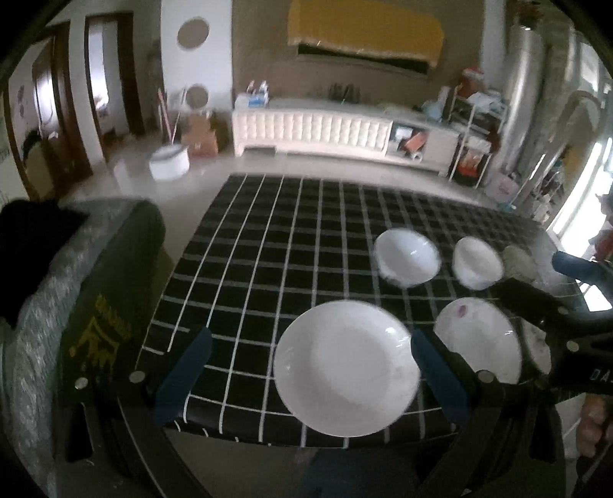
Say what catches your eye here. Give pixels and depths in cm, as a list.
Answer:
- white bin (169, 163): 126.7 cm
- plain white plate (347, 370): 27.0 cm
- black checked table (268, 245): 42.1 cm
- white TV cabinet (314, 126): 146.6 cm

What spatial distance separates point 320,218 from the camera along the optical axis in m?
0.480

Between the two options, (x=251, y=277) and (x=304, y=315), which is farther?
(x=251, y=277)

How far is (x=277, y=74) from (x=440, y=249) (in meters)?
1.812

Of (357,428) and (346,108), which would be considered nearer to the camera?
(357,428)

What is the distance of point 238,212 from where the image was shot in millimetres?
482

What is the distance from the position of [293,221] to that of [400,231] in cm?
21.0

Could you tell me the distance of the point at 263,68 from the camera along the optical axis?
1.388m

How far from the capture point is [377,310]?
0.987 ft

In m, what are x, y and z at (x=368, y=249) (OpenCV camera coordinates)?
(0.109, -0.013, 0.428)

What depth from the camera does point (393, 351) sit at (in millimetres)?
279

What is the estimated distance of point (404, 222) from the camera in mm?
493

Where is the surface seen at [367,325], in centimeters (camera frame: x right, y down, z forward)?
(7.8, 9.4, 30.3)

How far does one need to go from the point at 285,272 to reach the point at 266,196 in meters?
0.229

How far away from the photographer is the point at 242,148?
1.598 metres

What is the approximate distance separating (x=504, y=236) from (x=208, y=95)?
2.180m

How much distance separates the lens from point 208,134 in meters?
1.527

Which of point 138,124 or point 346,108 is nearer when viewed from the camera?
point 346,108
